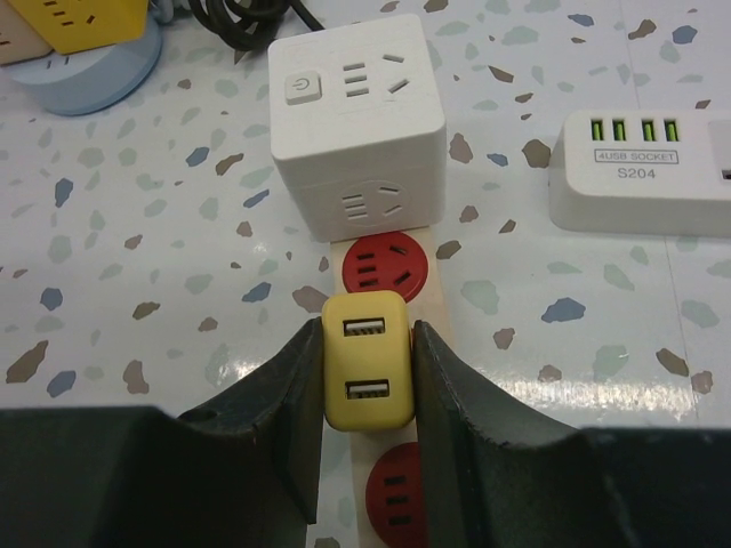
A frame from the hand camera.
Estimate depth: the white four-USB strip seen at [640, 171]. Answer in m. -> ~0.188 metres
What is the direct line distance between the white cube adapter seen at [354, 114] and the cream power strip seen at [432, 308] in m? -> ~0.079 metres
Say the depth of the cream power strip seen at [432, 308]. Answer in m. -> ~0.177 metres
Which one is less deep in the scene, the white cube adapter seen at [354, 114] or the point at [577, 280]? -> the white cube adapter seen at [354, 114]
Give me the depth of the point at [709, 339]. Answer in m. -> ~0.189 metres
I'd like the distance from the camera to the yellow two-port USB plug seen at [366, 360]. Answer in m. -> ~0.130 metres
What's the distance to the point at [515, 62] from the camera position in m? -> ~0.255 metres
